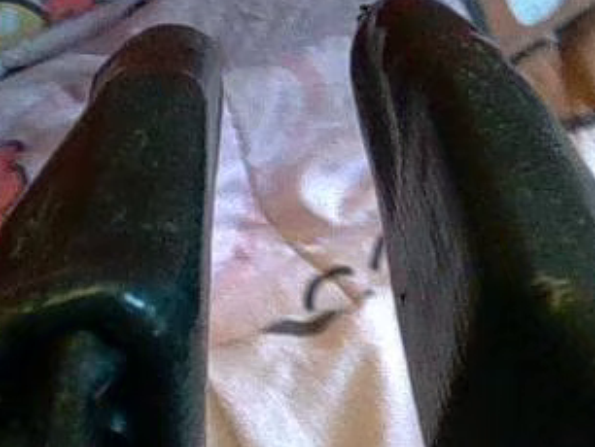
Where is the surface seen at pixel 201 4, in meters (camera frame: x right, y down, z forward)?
(-0.045, -0.100, 0.353)

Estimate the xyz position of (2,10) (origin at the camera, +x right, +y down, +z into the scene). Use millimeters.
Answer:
(-137, -98, 353)

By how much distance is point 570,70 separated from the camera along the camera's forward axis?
390 mm

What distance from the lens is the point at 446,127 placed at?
6.9cm

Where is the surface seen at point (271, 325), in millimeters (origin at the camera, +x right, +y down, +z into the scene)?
(-11, 39, 310)

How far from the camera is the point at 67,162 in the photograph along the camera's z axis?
0.067 metres

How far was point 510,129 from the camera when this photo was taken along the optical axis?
0.067 m

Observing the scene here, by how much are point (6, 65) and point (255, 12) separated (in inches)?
4.76

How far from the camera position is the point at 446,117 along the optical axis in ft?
0.227

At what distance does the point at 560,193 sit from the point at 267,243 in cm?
27.6

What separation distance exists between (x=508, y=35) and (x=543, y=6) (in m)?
0.026

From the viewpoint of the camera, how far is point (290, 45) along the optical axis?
34.9 centimetres

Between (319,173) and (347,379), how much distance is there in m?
0.100

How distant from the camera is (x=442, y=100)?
7.1 centimetres

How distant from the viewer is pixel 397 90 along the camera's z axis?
0.080 meters

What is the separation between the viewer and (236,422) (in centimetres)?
28.2

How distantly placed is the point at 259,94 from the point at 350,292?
9.2 cm

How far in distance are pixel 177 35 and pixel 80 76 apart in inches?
11.06
